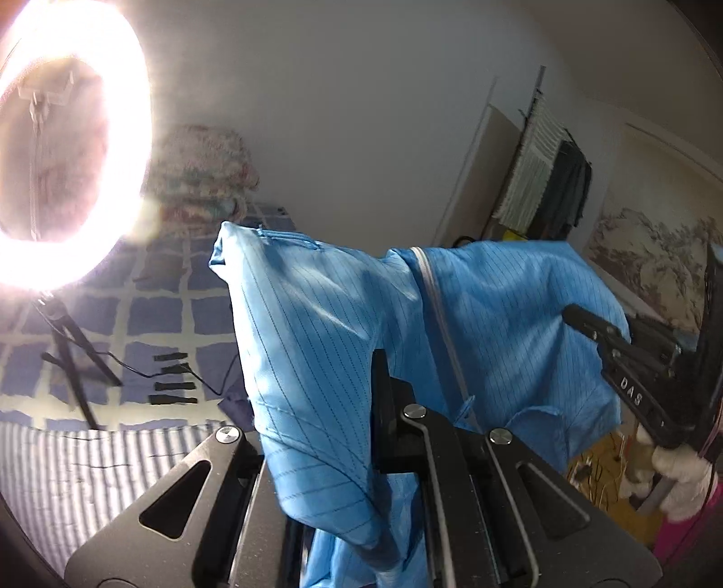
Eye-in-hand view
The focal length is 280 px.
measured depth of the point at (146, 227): 633 mm.
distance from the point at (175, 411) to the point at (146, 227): 619 mm.
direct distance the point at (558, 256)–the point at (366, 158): 1394 mm.
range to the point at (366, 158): 1392 mm.
